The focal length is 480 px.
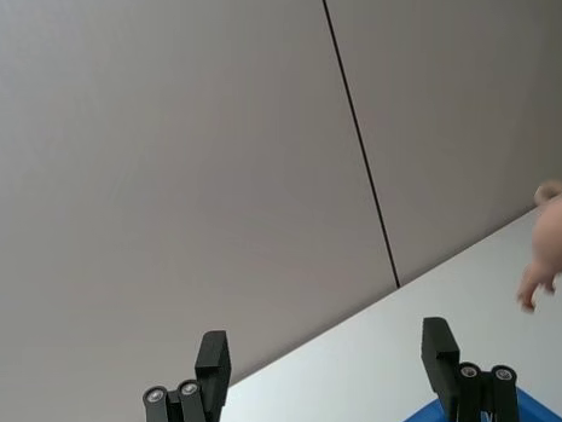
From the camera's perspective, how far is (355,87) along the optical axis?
1.763 ft

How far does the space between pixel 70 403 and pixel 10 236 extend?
179 millimetres

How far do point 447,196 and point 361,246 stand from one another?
0.468 ft

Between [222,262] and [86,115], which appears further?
[222,262]

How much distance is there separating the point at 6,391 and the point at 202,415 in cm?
39.8

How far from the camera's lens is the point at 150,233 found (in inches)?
19.06

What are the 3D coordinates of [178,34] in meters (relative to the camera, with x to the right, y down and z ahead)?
(-0.098, -0.169, 0.450)

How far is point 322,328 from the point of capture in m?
0.590

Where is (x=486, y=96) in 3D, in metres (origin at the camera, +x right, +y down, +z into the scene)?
(0.275, -0.153, 0.615)

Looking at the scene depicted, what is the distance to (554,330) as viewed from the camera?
1.521 feet

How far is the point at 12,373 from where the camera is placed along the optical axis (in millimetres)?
463

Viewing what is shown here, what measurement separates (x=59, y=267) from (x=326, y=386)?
0.285 m

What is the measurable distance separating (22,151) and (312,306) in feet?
1.146

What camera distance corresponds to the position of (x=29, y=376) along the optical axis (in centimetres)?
47.0

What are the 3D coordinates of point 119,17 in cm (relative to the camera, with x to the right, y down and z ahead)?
(-14.7, -17.6, 42.7)

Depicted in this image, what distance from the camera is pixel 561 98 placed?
0.670 meters

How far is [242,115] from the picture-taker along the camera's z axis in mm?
493

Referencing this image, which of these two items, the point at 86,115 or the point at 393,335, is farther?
the point at 393,335

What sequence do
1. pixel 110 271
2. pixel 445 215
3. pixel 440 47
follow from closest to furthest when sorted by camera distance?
pixel 110 271
pixel 440 47
pixel 445 215

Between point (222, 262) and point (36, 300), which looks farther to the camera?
point (222, 262)

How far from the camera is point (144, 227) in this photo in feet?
1.577

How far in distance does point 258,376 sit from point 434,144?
0.353 m

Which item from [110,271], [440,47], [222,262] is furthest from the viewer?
[440,47]
